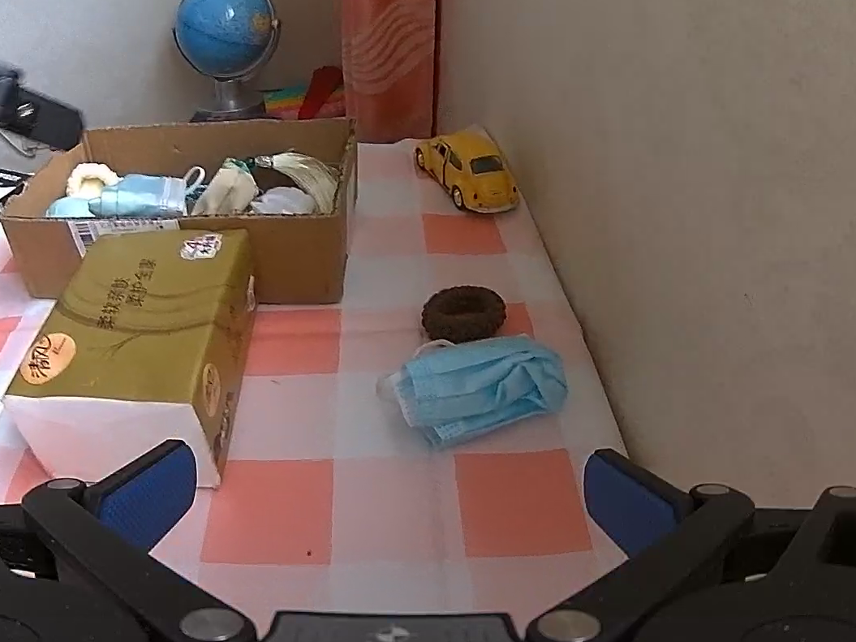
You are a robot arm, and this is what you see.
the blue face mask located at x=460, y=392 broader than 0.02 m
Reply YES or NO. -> YES.
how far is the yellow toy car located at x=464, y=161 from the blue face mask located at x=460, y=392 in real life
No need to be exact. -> 23 cm.
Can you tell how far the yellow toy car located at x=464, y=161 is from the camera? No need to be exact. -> 44 cm.
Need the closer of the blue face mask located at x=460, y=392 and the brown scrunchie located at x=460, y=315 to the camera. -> The blue face mask.
